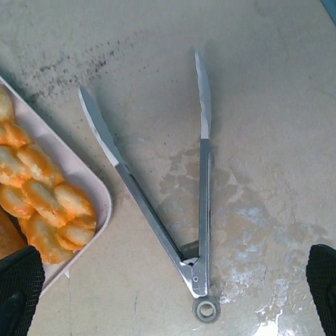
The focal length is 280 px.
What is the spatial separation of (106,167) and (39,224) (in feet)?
0.270

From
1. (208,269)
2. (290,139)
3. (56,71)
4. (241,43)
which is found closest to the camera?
(208,269)

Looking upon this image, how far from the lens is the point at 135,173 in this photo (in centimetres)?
27.6

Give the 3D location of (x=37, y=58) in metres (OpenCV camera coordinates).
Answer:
(-0.150, -0.125, 0.313)

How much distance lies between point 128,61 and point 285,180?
20.5 centimetres

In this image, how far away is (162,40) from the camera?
0.971 ft

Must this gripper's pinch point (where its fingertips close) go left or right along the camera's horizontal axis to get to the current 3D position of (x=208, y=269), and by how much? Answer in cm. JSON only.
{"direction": "right", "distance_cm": 3.3}

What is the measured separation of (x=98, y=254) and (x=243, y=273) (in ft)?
0.454

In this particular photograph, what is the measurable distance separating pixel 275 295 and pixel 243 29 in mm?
263

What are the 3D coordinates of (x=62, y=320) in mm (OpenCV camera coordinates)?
(-102, 147, 262)

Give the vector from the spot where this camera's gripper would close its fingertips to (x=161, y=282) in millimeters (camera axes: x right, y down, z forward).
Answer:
(-8, 75, 161)

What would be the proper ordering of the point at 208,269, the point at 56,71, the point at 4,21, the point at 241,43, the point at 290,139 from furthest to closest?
the point at 4,21 > the point at 56,71 > the point at 241,43 > the point at 290,139 > the point at 208,269

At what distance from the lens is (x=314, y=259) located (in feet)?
0.298

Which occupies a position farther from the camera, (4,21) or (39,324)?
(4,21)

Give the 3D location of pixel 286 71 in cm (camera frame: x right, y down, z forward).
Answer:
(11.9, -9.7, 27.3)

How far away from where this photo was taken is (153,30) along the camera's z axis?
300 mm

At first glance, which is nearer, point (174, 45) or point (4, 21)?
point (174, 45)

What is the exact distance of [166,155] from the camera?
0.902 ft

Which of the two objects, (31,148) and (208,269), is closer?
(208,269)

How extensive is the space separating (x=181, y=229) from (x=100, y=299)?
10.1 cm

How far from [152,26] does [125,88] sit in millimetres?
78

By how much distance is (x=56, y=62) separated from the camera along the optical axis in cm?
30.9

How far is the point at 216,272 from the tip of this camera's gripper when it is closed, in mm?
174

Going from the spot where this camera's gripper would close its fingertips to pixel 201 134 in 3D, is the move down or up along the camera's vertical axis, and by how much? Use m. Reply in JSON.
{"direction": "up", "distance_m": 0.064}

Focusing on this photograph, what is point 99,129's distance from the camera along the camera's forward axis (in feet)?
0.854

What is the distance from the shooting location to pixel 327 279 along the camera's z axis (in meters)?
0.083

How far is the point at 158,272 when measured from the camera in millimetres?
258
